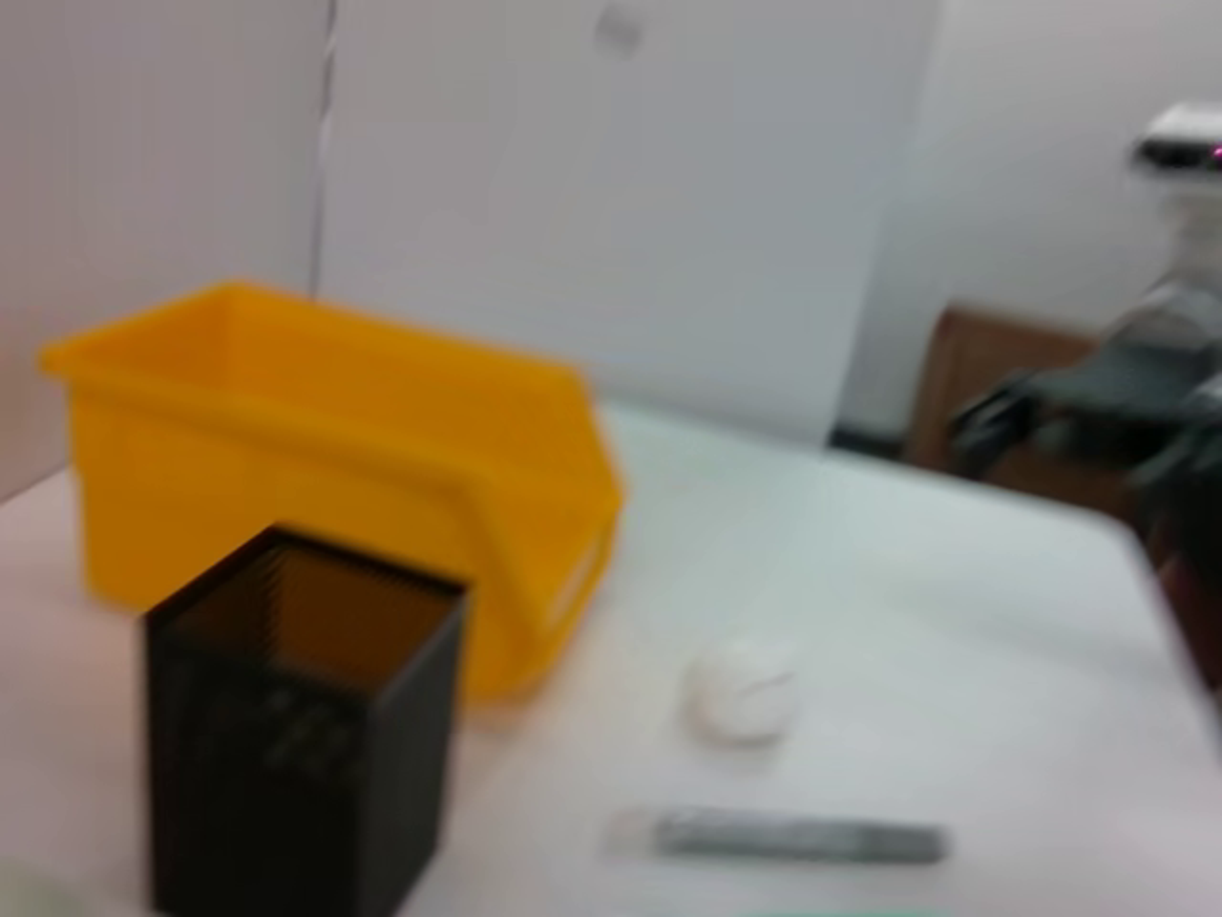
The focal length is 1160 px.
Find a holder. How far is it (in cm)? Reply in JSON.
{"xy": [306, 744], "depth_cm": 31.6}
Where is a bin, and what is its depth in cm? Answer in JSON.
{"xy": [323, 459], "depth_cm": 43.9}
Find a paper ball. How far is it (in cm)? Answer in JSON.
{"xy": [741, 694], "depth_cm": 48.3}
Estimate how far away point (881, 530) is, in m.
0.717
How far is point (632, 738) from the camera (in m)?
0.485
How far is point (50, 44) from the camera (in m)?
0.530
